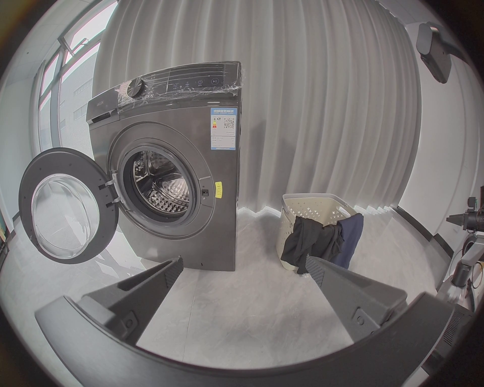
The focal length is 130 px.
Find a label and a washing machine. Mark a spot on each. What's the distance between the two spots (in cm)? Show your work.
Label: at (223, 129), depth ≈ 31.8 cm
Washing machine: at (225, 167), depth ≈ 36.4 cm
Gap across the image ≈ 9.2 cm
Depth gap = 36.4 - 31.8 = 4.6 cm
Total distance = √(gap across the image² + depth gap²) = √(9.2² + 4.6²) = 10.3 cm
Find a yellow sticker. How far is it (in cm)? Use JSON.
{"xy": [218, 189], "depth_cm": 39.5}
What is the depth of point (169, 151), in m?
0.351
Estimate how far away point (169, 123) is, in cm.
30.6
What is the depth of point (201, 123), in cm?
30.9
